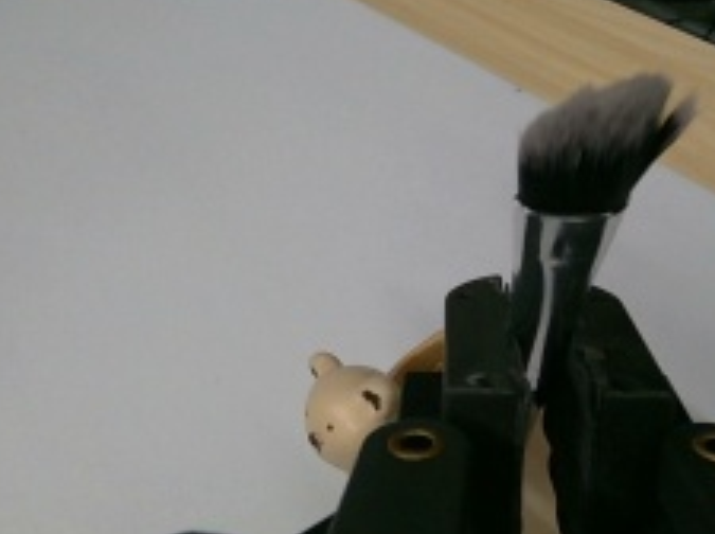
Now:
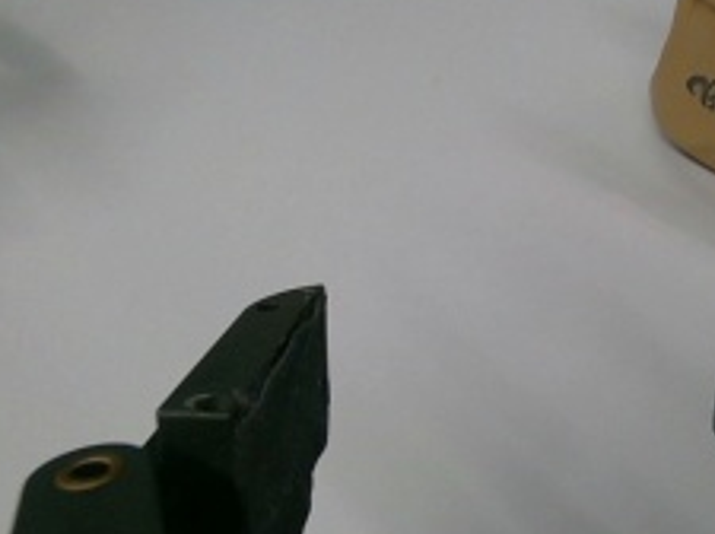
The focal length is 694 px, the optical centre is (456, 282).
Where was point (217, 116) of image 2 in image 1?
[16, 396]
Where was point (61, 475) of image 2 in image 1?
on the gripper
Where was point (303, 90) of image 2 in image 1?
[98, 371]
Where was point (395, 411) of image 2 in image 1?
out of view
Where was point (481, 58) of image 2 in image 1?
[263, 351]
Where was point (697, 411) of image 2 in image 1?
out of view
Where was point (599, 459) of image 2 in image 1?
out of view
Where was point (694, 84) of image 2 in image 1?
hidden
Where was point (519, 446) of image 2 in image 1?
out of view
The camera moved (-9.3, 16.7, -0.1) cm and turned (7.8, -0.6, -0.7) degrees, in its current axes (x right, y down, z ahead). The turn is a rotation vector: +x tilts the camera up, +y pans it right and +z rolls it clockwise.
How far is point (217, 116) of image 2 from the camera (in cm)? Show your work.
Same point in image 1: (16, 396)
Lens distortion: small
Without the rotation = (16, 396) rotated by (-7.8, 0.6, 0.7) degrees = (10, 489)
Disparity in y = 489 - 116 = 373 px
Pixels from centre = 489 - 282 = 207 px
Depth = (focal length * move down - pixels from centre * move ahead) / disparity = (694 * 16.7 - 207 * (-0.1)) / 373 = (11589.8 - (-20.7)) / 373 = 11610.5 / 373 = 31.1 cm
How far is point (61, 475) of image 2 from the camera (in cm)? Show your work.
Same point in image 1: it moves with the camera, so can't triangulate
Depth by eye ~ 6.5 cm
